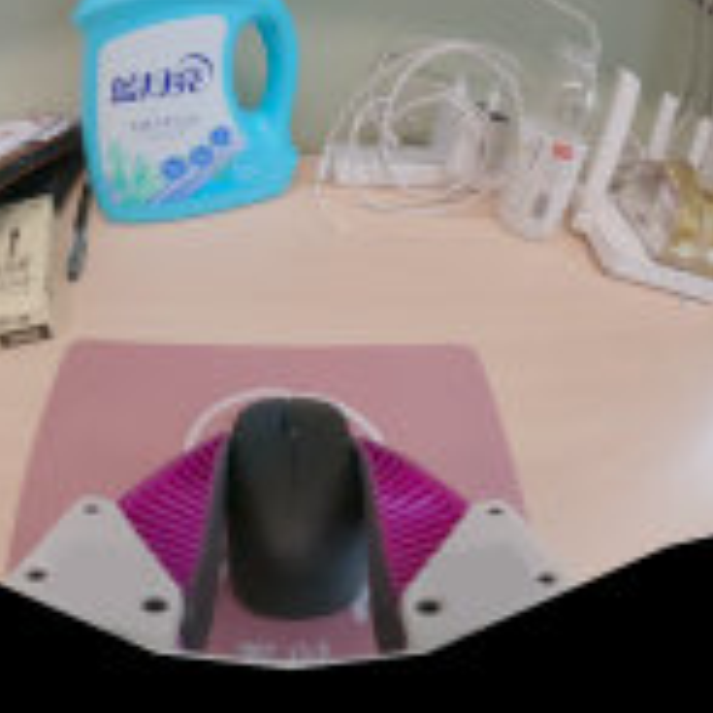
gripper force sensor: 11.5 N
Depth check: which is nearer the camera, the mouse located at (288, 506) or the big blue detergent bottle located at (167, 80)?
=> It's the mouse.
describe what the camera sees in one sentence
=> A gripper with purple ribbed fingers is around a black computer mouse on a pink mat, with a blue jug, white cables and a router further back on a pale desk.
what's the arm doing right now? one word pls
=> Grasping
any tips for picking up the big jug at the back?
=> Grip it by its handle, keep upright.
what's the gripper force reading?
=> 11.5 N
